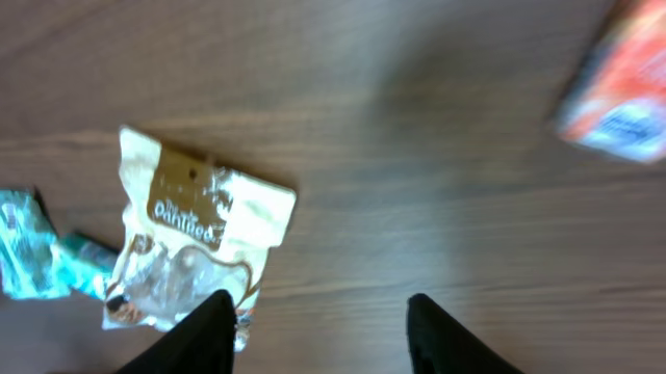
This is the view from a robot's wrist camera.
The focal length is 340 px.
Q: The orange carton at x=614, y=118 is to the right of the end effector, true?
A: yes
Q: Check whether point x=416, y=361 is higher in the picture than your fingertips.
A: No.
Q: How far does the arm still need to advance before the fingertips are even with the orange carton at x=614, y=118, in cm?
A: Looks like 10.3cm.
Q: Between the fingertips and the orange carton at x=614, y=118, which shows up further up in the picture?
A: The orange carton at x=614, y=118 is further up in the picture.
